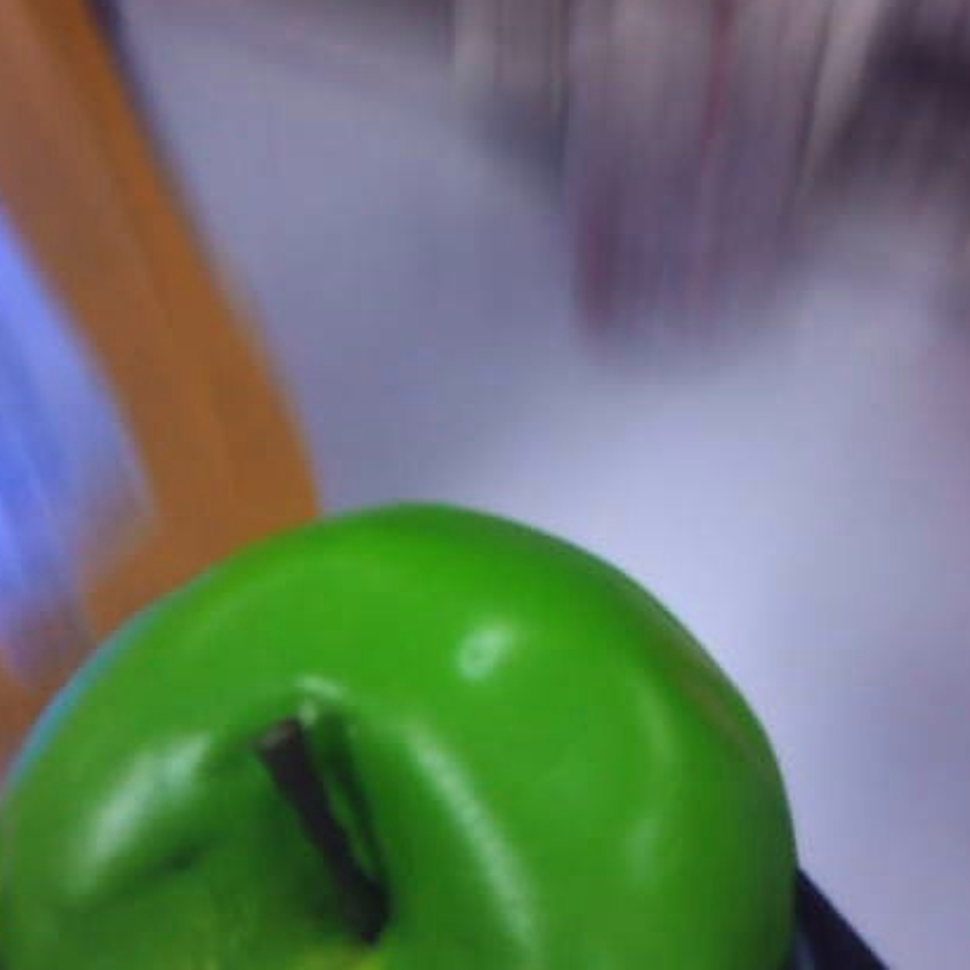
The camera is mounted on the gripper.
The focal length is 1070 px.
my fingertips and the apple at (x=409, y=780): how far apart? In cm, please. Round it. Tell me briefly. Estimated at 2 cm.
